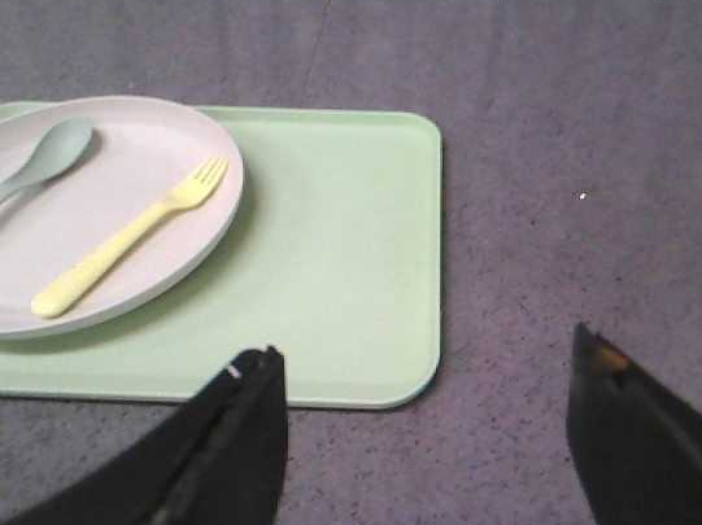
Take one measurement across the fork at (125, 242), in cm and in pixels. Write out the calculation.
Physical size ≈ 15.7 cm
Opposite edges: (36, 314), (228, 161)
Size in the image = √((228 - 36)² + (314 - 161)²) = 246 px
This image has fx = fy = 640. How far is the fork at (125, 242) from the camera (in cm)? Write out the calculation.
Distance = focal length × physical size / size in the image = 640 × 15.7 / 246 = 40.8 cm
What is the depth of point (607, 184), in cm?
46.8
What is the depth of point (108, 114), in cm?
51.6
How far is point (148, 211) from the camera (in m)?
0.440
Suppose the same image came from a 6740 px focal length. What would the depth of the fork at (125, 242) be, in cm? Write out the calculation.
Distance = focal length × physical size / size in the image = 6740 × 15.7 / 246 = 430.2 cm
